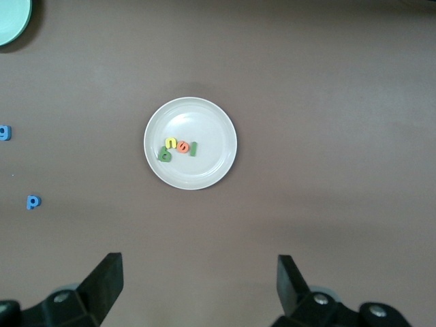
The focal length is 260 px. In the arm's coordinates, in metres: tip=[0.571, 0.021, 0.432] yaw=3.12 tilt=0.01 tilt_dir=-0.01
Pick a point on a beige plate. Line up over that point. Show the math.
Beige plate: pixel (205, 170)
Going straight down, the gripper lands at: (214, 169)
Error right in the image ≈ -0.020 m
Error up in the image ≈ -0.003 m
Image right, in the arm's axes = (cos(yaw), sin(yaw)) = (cos(3.12), sin(3.12)) = (-1.000, 0.022)
Image up, in the arm's axes = (-sin(yaw), cos(yaw)) = (-0.022, -1.000)
Move = error right × image right + error up × image up = -0.020 × (-1.000, 0.022) + (-0.003) × (-0.022, -1.000) = (0.020, 0.003) m
Goal = tip + move = (0.571, 0.021) + (0.020, 0.003) = (0.591, 0.024) m
Length of the move = √(0.020² + 0.003²) = 0.02022 m
Lined up already (within 0.02 m)? 0.02022 ≥ 0.02, so no
